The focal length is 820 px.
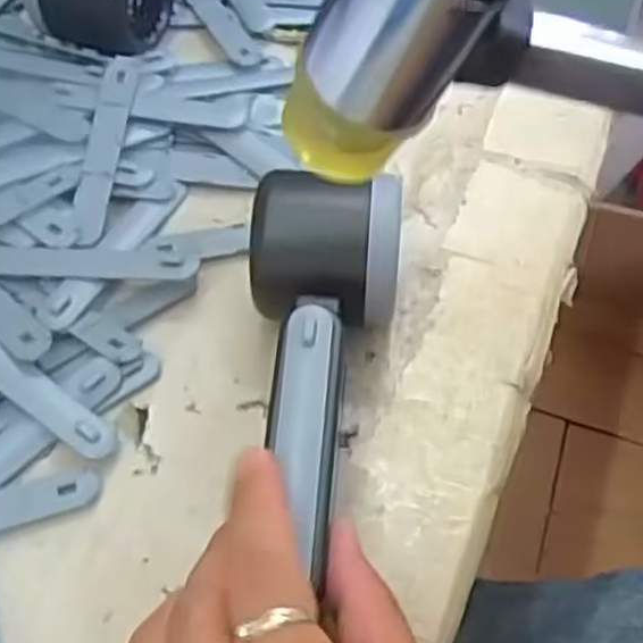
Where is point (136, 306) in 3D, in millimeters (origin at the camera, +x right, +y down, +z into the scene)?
(-76, -6, 337)

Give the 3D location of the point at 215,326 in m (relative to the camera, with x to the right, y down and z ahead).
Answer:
(-0.043, 0.002, 0.333)

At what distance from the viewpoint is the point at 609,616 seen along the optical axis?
436 mm

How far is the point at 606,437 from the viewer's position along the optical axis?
3.442 feet

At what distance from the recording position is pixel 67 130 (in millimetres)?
368

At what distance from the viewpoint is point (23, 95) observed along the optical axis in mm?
378

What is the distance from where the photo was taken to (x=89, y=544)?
28.7cm

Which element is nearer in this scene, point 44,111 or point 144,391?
point 144,391

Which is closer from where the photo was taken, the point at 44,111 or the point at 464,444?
the point at 464,444

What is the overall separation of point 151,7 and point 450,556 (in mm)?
293

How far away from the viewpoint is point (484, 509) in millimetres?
288

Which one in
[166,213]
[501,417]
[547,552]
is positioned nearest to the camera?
[501,417]

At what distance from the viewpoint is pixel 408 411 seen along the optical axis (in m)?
0.310

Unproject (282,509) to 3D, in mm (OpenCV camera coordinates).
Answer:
(-11, 53, 230)

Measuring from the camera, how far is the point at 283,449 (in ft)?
0.825

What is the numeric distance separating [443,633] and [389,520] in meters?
0.042

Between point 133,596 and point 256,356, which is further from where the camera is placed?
point 256,356

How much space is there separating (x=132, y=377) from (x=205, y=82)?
0.532ft

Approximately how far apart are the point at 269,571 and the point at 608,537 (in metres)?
0.885

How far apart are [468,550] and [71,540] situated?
0.140 meters

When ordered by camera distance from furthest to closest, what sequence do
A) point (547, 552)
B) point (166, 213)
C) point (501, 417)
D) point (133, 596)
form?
point (547, 552)
point (166, 213)
point (501, 417)
point (133, 596)

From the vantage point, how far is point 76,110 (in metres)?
0.373

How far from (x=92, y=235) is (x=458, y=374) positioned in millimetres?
164
